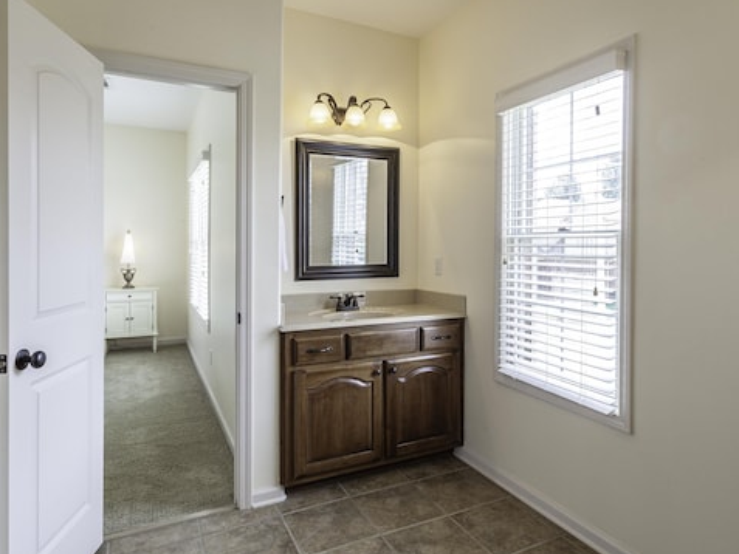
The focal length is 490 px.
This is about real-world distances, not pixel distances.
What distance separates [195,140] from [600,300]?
15.2 feet

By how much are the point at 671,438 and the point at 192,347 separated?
203 inches

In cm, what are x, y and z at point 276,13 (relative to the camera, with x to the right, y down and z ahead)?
(-48, -136, 251)

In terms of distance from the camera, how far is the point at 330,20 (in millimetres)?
3130

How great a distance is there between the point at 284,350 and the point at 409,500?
1.02 meters

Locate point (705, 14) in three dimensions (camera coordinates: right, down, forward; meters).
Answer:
(1.19, -0.93, 1.64)

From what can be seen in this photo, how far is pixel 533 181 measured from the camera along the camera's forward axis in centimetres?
243

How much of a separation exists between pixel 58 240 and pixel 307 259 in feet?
4.88

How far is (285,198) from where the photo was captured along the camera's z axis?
3050 mm

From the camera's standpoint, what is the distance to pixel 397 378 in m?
2.85

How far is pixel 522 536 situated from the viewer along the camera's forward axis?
2227 mm

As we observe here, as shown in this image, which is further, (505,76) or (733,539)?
(505,76)

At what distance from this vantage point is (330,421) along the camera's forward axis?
2.69m

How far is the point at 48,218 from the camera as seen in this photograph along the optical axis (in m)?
1.79

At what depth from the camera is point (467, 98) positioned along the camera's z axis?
292cm

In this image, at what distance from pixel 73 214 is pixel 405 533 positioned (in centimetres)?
195

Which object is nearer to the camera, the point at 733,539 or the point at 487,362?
the point at 733,539

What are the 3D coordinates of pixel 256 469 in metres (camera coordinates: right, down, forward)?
(-0.57, 0.99, 2.58)

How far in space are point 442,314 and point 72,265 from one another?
1.92 meters

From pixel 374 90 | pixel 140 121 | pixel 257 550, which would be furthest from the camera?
pixel 140 121

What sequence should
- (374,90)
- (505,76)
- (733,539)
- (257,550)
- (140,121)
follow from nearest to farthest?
(733,539), (257,550), (505,76), (374,90), (140,121)

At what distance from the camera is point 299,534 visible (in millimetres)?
2296

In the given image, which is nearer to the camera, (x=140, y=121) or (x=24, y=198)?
(x=24, y=198)
